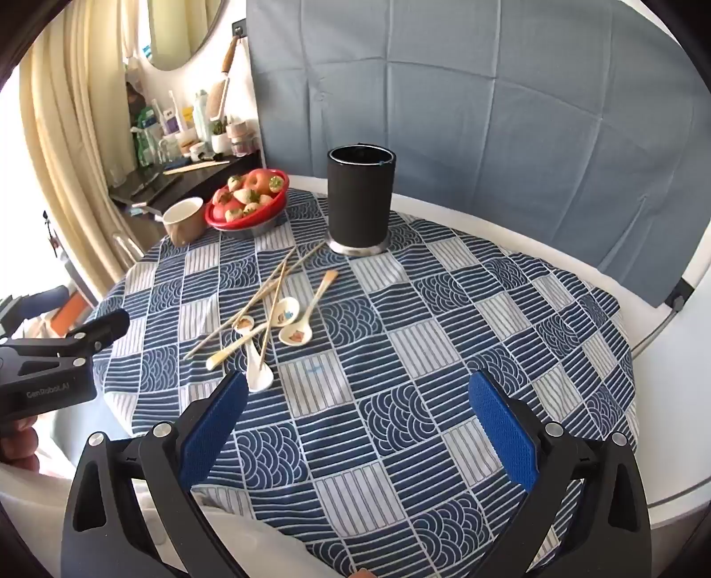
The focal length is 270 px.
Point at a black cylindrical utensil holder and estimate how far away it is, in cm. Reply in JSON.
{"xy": [361, 171], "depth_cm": 35.3}
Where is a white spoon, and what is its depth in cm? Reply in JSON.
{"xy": [297, 334], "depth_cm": 35.4}
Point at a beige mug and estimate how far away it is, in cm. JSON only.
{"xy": [183, 221], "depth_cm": 44.5}
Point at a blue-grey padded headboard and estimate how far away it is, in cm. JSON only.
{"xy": [556, 121], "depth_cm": 30.8}
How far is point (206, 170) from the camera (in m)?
0.615
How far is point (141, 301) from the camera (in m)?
0.393
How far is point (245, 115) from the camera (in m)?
0.617
